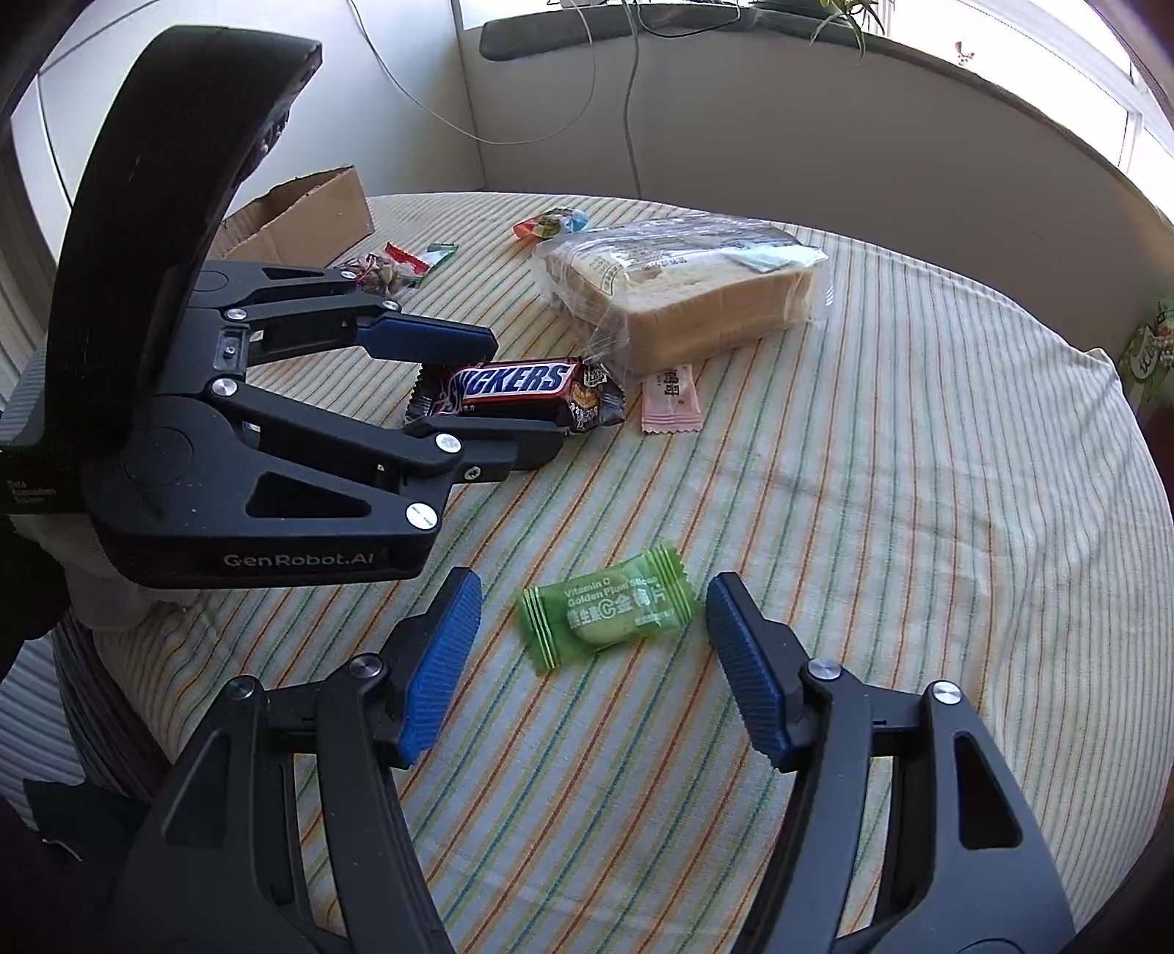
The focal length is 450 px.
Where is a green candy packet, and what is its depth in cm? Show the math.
Position in the image: (637, 597)
Edge pixels: (525, 635), (688, 581)
Apparent size = sqrt((688 - 525)^2 + (635 - 581)^2) = 172 px
Real size ≈ 4.7 cm
Distance from the camera = focal length * real size / apparent size = 450 * 4.7 / 172 = 12.3 cm
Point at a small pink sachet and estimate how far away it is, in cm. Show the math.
Position in the image: (670, 409)
Edge pixels: (642, 401), (697, 397)
Apparent size = sqrt((697 - 642)^2 + (401 - 397)^2) = 55 px
Real size ≈ 2.1 cm
Distance from the camera = focal length * real size / apparent size = 450 * 2.1 / 55 = 17.2 cm
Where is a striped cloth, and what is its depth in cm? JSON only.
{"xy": [927, 485], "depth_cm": 13.4}
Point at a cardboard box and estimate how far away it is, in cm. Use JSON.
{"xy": [307, 220], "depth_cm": 24.9}
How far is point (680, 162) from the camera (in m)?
0.530
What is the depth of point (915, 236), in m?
0.439
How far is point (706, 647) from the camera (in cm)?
11.2
